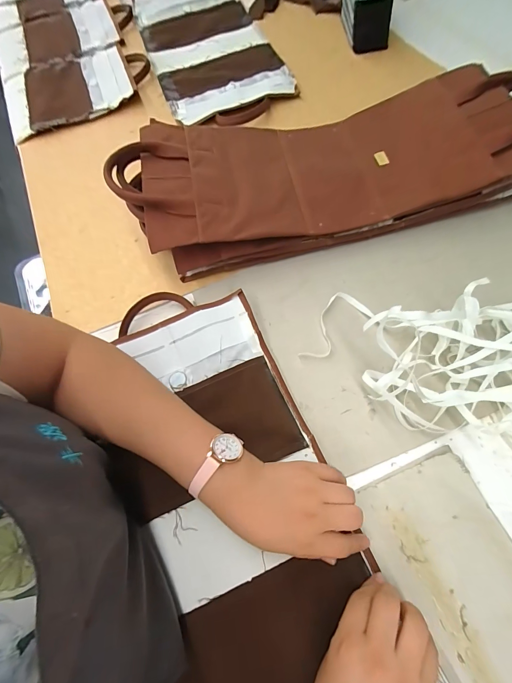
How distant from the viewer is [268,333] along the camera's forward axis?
16.61 inches

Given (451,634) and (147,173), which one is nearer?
(451,634)

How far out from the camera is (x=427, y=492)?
29.8cm

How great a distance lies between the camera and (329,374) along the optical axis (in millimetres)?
379

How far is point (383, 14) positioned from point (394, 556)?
910 millimetres

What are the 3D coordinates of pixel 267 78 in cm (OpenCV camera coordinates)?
(2.8, -50.2, 68.7)

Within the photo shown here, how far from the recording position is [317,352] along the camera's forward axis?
15.43 inches

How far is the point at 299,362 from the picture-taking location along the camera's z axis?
0.391 meters

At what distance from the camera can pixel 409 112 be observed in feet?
1.655

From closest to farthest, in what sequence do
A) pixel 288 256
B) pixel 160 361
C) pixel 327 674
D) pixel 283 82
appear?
pixel 327 674
pixel 160 361
pixel 288 256
pixel 283 82

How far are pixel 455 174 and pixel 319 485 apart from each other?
0.445 m

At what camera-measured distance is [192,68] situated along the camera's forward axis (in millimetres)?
765

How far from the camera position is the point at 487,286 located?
419 millimetres

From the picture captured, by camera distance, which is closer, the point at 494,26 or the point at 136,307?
the point at 136,307

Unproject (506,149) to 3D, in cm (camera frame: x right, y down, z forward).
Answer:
(33.2, -24.8, 42.9)

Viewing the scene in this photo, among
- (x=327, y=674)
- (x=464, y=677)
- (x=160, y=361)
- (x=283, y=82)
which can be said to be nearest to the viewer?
(x=327, y=674)

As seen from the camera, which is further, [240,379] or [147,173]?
[147,173]

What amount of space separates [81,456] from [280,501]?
15.6cm

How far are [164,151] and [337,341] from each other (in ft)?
1.208

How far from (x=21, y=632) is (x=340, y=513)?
0.706ft

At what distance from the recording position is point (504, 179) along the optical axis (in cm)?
42.5

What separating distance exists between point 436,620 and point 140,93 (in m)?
1.004

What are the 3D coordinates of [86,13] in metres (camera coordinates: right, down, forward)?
(-0.441, -0.857, 0.994)
